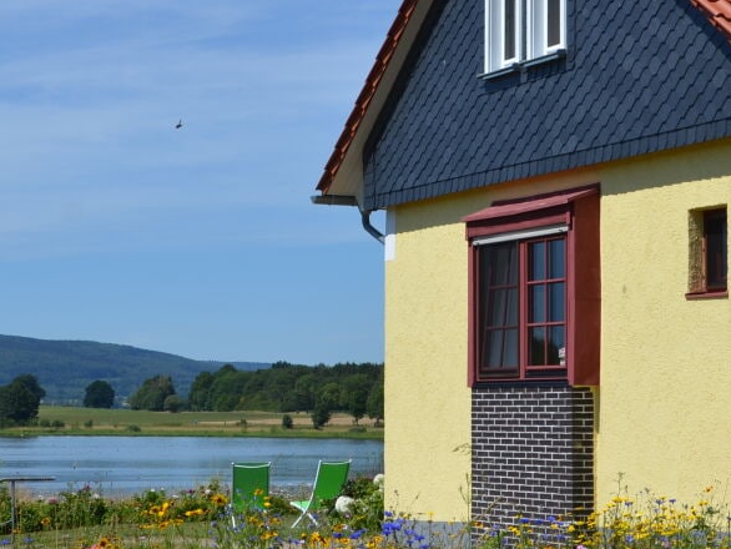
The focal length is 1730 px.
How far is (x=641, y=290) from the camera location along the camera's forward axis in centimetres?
1613

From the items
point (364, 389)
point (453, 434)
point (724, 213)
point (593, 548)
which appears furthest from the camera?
point (364, 389)

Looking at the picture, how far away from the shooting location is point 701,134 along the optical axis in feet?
49.0

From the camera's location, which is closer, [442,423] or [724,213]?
[724,213]

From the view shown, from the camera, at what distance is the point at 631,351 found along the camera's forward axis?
53.5 feet

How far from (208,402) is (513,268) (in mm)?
41034

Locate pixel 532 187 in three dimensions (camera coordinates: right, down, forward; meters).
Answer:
(1.72, -0.90, 17.87)

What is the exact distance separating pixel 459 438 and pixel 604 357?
2.88m

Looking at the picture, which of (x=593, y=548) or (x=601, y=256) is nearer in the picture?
(x=593, y=548)

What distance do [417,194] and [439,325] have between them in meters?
1.52

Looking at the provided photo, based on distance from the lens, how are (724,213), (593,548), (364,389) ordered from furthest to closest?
(364,389), (724,213), (593,548)

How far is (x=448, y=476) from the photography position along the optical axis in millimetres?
19498

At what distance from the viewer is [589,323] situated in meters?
16.8

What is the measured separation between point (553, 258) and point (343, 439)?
29891 millimetres

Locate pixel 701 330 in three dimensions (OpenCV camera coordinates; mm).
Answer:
(2960, 487, 15269)

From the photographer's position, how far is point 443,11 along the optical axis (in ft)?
64.2

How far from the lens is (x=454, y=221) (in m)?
19.3

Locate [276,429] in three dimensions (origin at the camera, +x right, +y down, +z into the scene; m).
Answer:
(-3.39, 5.90, 66.16)

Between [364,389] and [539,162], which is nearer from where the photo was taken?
[539,162]

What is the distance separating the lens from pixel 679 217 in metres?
15.5

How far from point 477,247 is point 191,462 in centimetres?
2665

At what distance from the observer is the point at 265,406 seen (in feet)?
161

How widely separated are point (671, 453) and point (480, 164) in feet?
14.1
